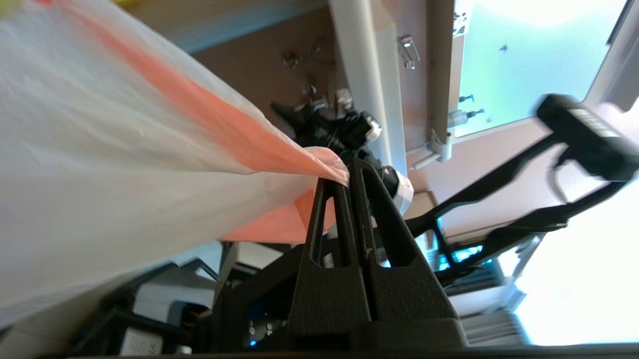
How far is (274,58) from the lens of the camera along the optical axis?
1.106 metres

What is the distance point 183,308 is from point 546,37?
1544mm

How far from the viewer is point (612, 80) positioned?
1.459 metres

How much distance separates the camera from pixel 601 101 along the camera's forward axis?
1.561m

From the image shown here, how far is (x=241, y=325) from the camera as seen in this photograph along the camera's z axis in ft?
1.641

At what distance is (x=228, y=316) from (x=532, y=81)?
1.558 metres

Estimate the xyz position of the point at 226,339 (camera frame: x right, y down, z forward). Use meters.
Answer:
(-0.147, 0.247, 0.504)

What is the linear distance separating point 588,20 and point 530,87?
0.297m

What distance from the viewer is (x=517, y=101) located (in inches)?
59.46

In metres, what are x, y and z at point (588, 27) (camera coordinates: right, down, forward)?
(1.031, -0.596, 1.247)

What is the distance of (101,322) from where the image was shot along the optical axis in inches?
20.45

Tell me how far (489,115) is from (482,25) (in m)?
0.510

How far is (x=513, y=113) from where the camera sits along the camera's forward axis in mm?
1565

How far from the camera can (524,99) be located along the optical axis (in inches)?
59.26

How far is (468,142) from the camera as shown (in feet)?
5.543

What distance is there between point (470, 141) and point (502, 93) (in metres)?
0.299

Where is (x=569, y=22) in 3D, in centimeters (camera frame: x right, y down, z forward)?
(94.1, -60.3, 122.2)

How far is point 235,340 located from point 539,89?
5.338 ft

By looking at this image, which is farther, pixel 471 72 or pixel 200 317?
pixel 471 72

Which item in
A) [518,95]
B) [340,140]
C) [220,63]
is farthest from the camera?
[518,95]

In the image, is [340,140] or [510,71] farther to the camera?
[510,71]

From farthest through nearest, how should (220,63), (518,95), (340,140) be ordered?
(518,95) → (220,63) → (340,140)
